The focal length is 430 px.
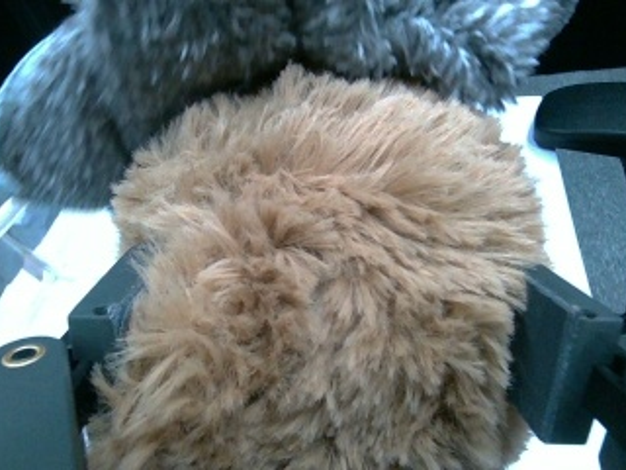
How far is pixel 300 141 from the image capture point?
82 mm

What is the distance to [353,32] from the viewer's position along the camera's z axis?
0.283 ft

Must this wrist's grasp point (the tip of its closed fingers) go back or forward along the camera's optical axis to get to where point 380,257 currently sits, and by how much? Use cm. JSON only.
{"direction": "back", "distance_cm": 4.1}

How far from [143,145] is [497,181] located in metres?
0.07

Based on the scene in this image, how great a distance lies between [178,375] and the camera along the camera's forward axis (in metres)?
0.06

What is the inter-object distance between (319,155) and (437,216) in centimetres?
2.4

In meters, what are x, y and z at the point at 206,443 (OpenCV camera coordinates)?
(-0.017, 0.032, 0.065)

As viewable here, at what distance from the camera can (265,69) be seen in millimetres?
88

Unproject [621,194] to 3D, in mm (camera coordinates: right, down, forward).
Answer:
(817, -107, 1185)

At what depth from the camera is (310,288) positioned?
0.07 m

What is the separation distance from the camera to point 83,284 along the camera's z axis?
1.404 feet

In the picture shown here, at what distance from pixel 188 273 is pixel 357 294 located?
28mm

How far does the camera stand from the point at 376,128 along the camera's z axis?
8.3 cm

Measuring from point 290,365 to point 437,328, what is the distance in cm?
2.5

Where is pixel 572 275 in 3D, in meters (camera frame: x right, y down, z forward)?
(0.199, 0.031, 0.340)

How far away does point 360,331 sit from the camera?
0.07 m

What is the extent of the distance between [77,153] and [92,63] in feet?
0.07

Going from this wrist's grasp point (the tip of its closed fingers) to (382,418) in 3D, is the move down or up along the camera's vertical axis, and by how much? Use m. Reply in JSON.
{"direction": "down", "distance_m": 0.022}

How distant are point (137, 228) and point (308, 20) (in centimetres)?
5.3

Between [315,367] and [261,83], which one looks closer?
[315,367]

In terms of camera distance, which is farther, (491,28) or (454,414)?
(491,28)

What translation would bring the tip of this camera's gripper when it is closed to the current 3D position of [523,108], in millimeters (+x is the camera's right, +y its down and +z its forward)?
(223, -143, 356)

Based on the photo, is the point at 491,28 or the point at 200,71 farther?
the point at 491,28

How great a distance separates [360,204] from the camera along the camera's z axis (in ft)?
0.25

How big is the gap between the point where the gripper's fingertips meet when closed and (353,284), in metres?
0.04
